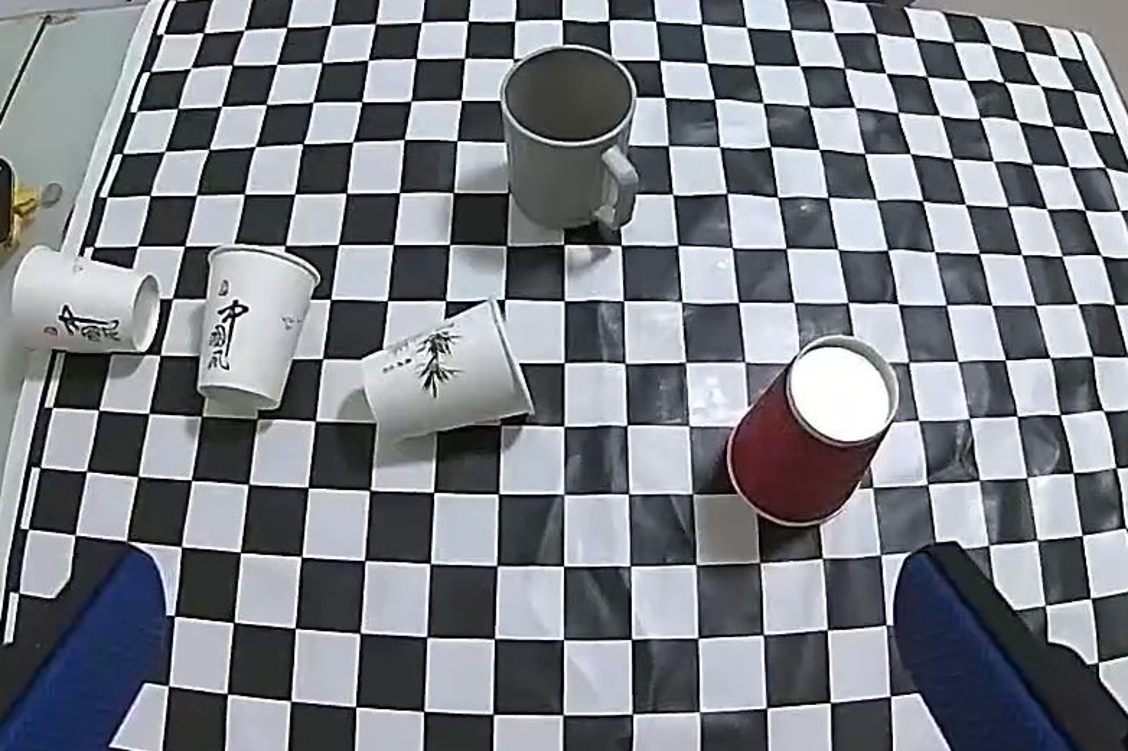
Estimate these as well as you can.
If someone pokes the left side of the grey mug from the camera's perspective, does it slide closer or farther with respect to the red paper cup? Closer.
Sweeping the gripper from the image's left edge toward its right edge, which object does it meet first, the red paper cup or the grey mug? The grey mug.
